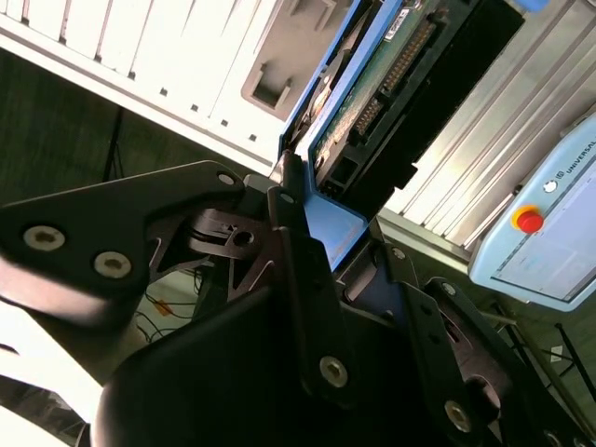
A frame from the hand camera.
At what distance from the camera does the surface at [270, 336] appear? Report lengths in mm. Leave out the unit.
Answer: 74
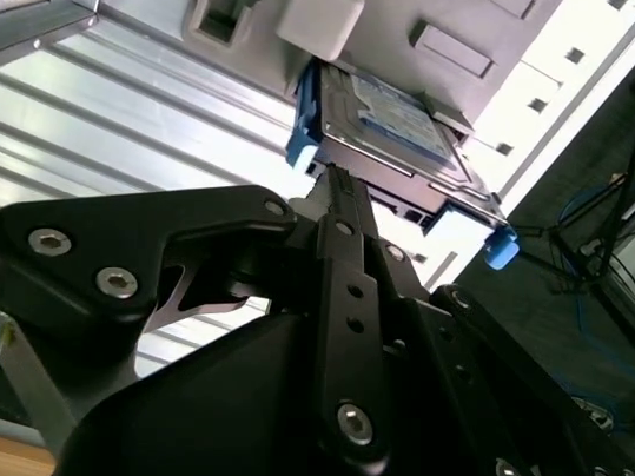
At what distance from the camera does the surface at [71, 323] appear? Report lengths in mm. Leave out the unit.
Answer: 69
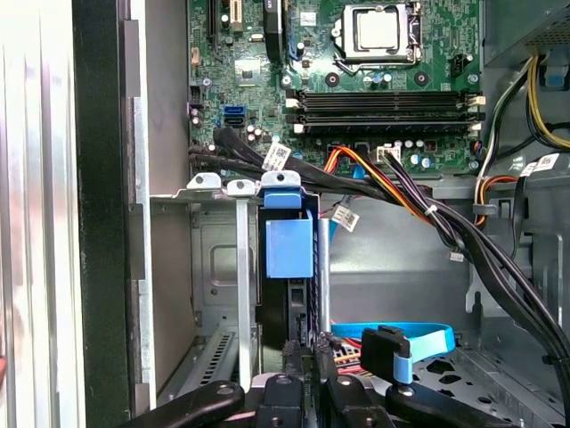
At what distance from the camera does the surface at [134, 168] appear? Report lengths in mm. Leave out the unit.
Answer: 146
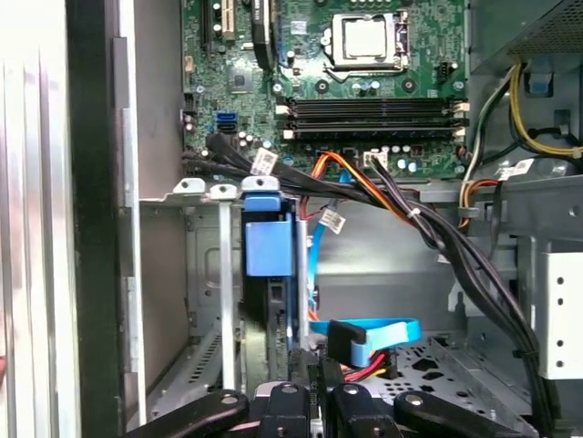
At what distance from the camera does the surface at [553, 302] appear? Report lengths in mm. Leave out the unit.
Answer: 169
